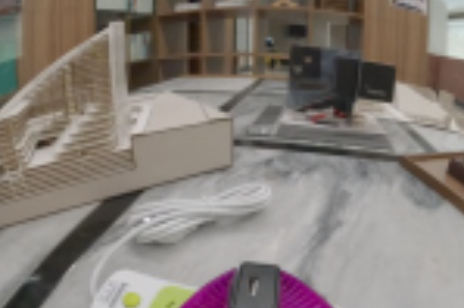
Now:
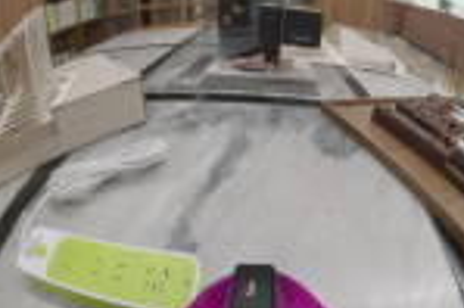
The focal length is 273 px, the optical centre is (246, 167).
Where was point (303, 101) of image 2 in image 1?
[384, 154]
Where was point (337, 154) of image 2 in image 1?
[428, 206]
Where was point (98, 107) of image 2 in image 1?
[184, 143]
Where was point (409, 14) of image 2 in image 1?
[444, 66]
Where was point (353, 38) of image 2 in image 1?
[408, 94]
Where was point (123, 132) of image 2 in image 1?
[207, 174]
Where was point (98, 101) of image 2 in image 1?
[185, 136]
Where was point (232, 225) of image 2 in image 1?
[354, 277]
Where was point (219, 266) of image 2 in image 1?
out of view
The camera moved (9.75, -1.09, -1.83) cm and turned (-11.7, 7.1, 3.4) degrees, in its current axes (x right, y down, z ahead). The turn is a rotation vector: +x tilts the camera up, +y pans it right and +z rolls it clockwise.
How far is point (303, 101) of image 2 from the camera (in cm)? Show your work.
Same point in image 1: (384, 154)
Lens distortion: too large to triangulate
Depth by eye ≈ 57.5 cm
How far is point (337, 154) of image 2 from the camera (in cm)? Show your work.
Same point in image 1: (428, 206)
Lens distortion: too large to triangulate
Depth by eye ≈ 41.1 cm
